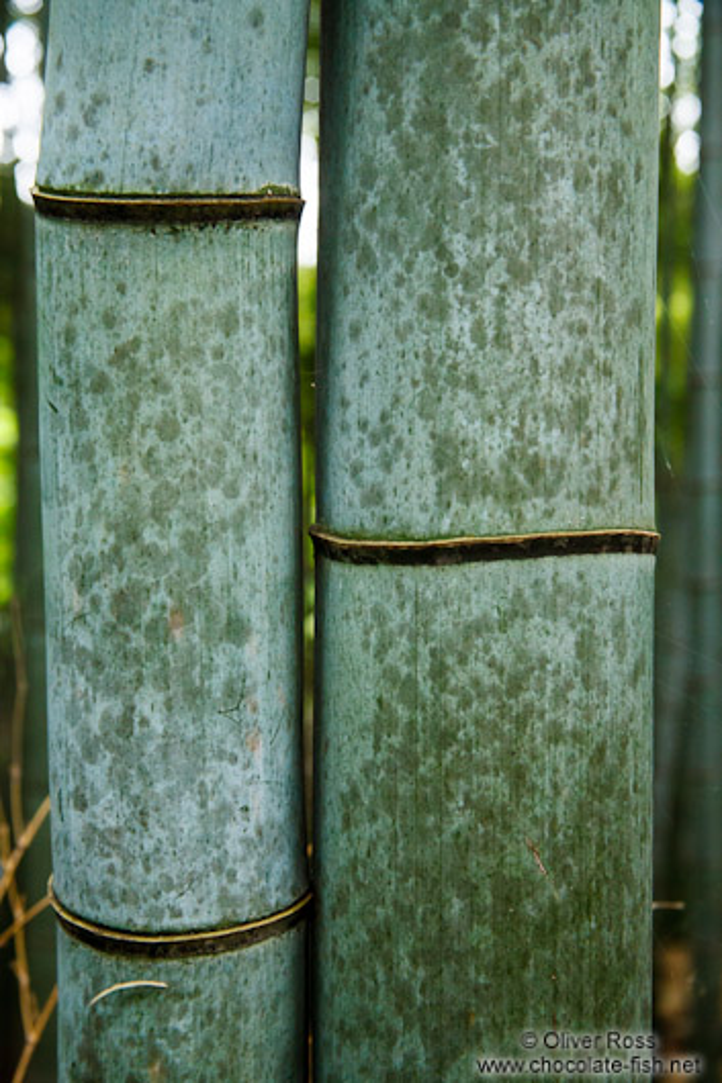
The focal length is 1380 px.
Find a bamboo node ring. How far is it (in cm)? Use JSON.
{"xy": [481, 546], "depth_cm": 47.0}
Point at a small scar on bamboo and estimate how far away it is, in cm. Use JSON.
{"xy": [127, 985], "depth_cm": 48.1}
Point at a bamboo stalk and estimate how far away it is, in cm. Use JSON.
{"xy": [485, 458], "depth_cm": 46.9}
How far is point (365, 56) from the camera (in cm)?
47.2
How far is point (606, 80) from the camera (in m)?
0.472
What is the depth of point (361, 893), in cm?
48.7
